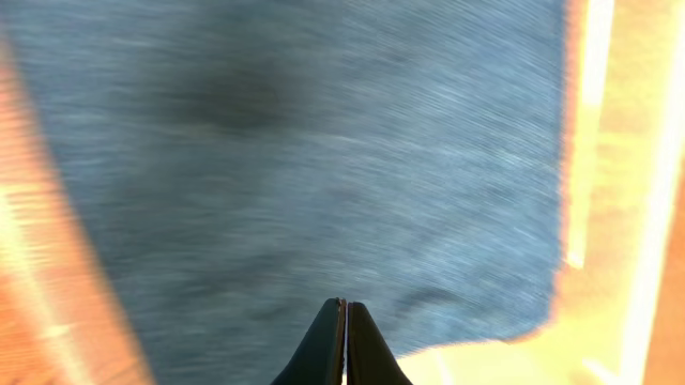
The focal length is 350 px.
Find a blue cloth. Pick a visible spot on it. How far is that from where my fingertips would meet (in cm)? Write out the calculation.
Where the fingertips would meet: at (340, 316), depth ~ 9.5 cm
Blue cloth: at (305, 143), depth ~ 14.1 cm
Ahead = object depth - fingertip depth = 14.1 - 9.5 = 4.6 cm
Right of the fingertips ~ -1.5 cm
Down from the fingertips ~ -5.4 cm
Straight-line distance = sqrt(ahead**2 + right**2 + down**2) = sqrt(4.6**2 + (-1.5)**2 + (-5.4)**2) = 7.3 cm
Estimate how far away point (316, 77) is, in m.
0.134
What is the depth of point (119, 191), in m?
0.134
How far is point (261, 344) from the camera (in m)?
0.165
